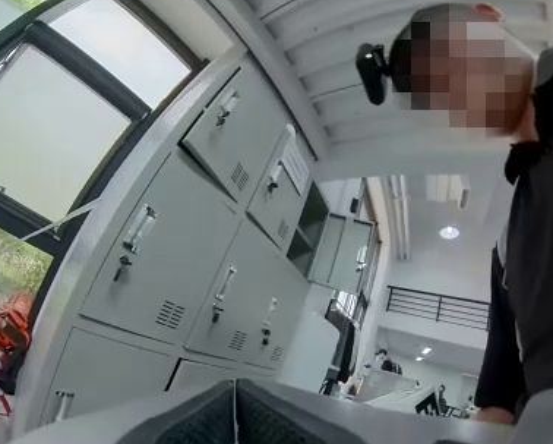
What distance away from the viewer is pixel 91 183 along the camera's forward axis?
858mm

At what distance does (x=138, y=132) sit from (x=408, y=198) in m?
5.63

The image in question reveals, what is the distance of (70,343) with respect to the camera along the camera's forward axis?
0.27 meters

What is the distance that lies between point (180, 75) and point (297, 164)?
3.667 ft

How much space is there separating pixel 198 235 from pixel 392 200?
18.065 feet

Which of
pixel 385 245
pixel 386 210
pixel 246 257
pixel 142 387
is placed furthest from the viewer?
pixel 385 245

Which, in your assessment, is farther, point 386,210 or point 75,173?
point 386,210

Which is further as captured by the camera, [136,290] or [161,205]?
[161,205]

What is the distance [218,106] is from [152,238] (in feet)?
1.36

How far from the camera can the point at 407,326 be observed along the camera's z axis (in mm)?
5548

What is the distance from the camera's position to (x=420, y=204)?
5.20 meters

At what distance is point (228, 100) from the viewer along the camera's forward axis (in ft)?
2.09

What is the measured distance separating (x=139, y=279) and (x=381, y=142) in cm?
211.0

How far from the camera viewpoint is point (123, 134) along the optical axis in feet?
3.45

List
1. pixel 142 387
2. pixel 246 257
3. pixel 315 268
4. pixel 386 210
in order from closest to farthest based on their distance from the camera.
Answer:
1. pixel 142 387
2. pixel 246 257
3. pixel 315 268
4. pixel 386 210

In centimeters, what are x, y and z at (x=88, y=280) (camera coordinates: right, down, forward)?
(-36.7, 9.8, 32.5)

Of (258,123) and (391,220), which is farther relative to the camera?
(391,220)

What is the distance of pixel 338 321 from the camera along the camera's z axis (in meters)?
2.42

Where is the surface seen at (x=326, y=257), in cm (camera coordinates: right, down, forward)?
(26.5, 17.6, 114.5)

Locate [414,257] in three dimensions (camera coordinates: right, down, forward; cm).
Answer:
(429.0, 89.4, 642.9)

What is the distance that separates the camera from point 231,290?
0.65 meters

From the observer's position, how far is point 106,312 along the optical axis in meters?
0.34

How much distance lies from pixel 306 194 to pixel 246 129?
1.435 feet
